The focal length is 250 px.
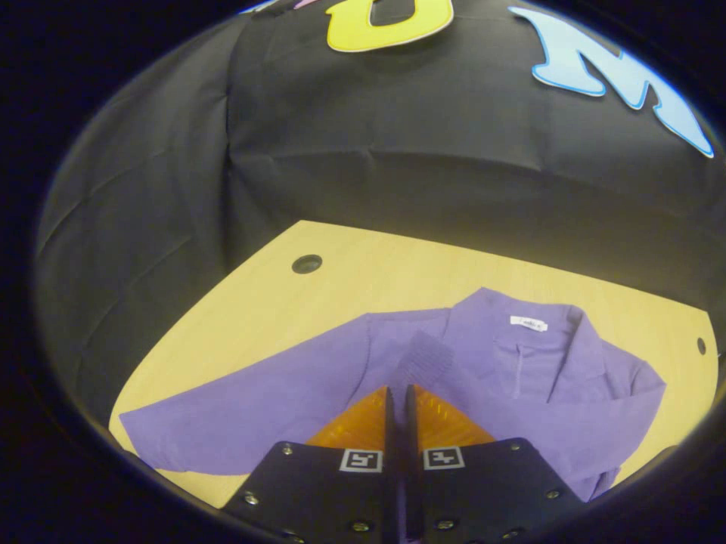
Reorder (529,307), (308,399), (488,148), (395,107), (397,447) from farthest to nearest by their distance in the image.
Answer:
(395,107) → (488,148) → (529,307) → (308,399) → (397,447)

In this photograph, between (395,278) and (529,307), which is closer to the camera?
(529,307)

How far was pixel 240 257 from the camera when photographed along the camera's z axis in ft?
2.408

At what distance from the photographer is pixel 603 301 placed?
242mm

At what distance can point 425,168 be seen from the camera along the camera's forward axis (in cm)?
35.3

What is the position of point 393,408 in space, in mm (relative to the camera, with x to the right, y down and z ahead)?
(14, 83, 110)

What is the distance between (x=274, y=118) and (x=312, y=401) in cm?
62.4

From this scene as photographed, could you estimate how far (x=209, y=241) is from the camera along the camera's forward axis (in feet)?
2.435

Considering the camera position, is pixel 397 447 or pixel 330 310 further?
pixel 330 310

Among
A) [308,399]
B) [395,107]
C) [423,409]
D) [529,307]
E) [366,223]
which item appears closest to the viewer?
[423,409]

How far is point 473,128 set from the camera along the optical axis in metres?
0.269

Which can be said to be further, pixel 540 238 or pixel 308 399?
pixel 540 238

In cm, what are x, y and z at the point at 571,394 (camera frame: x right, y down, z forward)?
(20.8, 14.6, 14.7)

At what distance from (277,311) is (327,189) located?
307 millimetres

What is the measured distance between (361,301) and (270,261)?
21.5 centimetres

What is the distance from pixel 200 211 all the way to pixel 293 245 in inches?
21.14

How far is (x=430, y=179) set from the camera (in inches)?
14.15

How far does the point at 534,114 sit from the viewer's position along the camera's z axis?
0.201 metres

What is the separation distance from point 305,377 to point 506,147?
41.8 cm

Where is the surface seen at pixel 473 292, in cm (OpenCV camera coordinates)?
(15.3, 3.2, 31.2)

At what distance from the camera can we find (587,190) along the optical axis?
0.714 feet

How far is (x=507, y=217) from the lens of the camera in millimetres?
328

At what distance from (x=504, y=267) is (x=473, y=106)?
0.298 m
